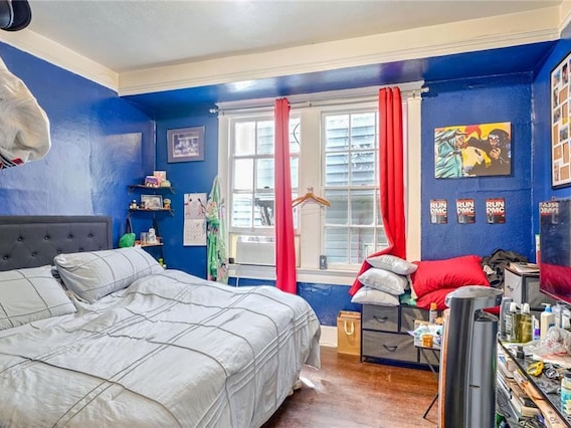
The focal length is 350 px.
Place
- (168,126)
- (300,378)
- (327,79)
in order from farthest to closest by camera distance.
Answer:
(168,126)
(327,79)
(300,378)

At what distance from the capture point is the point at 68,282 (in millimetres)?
2474

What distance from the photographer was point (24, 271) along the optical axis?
2.30 m

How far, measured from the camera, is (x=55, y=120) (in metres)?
2.92

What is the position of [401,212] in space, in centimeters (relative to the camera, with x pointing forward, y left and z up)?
(310, -106, 1)

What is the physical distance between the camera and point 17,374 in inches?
53.0

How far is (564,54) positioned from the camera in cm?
218

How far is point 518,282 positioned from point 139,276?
109 inches

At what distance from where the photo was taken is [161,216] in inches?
160

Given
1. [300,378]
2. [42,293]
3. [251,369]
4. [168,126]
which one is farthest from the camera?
[168,126]

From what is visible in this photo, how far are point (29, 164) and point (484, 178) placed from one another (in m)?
3.71

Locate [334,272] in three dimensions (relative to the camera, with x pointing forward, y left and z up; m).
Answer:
(3.38, -0.48, -0.58)

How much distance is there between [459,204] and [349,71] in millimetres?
1519

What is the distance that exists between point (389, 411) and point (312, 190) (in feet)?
6.71

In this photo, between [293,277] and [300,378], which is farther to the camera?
[293,277]

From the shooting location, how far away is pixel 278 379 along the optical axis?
1.92 m

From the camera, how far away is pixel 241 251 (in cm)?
377

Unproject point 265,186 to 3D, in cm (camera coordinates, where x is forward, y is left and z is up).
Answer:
(376, 21, 30)

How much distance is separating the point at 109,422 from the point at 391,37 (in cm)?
294

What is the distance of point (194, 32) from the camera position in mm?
2757

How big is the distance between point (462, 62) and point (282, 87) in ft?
5.17

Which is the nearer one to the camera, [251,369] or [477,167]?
[251,369]

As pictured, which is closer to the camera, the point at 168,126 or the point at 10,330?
the point at 10,330
